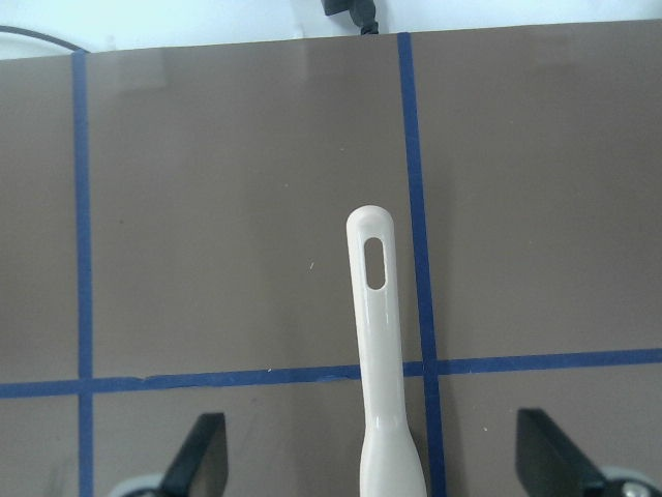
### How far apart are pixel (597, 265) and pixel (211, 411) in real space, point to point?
28.6 centimetres.

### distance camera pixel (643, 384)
32.7 centimetres.

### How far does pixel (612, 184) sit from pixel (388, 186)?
15.8 centimetres.

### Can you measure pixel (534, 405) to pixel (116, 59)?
38.6 centimetres.

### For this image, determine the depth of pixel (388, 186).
34.1 centimetres.

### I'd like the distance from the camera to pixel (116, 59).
35.2 centimetres.

